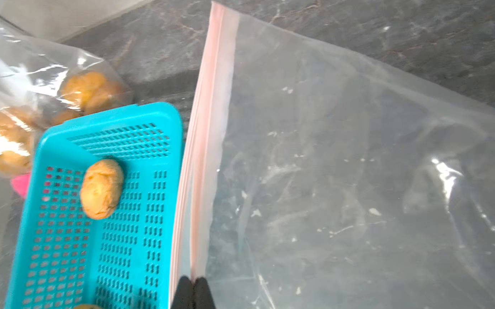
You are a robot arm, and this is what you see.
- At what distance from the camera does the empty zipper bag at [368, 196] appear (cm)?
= 25.7
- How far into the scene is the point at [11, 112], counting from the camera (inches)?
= 10.7
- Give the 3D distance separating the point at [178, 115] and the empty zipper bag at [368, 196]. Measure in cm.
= 19.5
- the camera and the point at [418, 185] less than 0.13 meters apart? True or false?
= false
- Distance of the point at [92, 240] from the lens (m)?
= 0.347
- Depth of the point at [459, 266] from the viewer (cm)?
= 23.0
